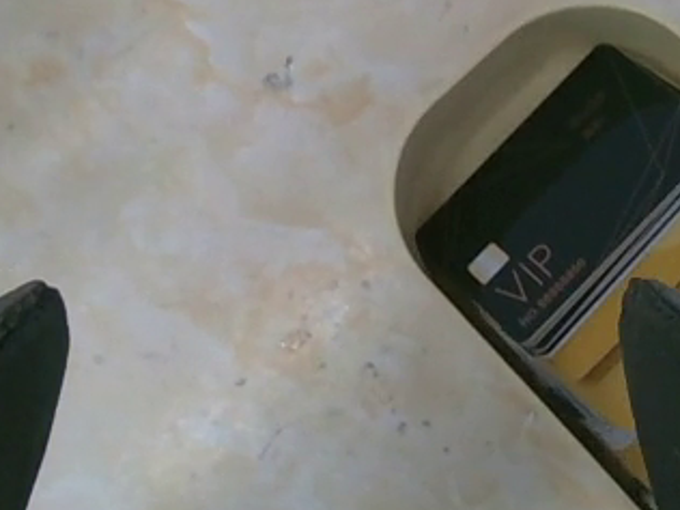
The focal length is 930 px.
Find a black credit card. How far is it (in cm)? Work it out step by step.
Pixel: (616, 140)
Endpoints: (462, 306), (673, 88)
Span in pixels = √((673 - 462)² + (306 - 88)²) = 303 px
Real span ≈ 8.8 cm
Depth = focal length · real span / span in pixels = 930 · 8.8 / 303 = 27.0 cm
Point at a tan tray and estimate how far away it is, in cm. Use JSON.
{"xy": [463, 125], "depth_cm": 28.3}
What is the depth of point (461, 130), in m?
0.283
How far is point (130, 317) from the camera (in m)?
0.314
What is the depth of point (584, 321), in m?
0.258
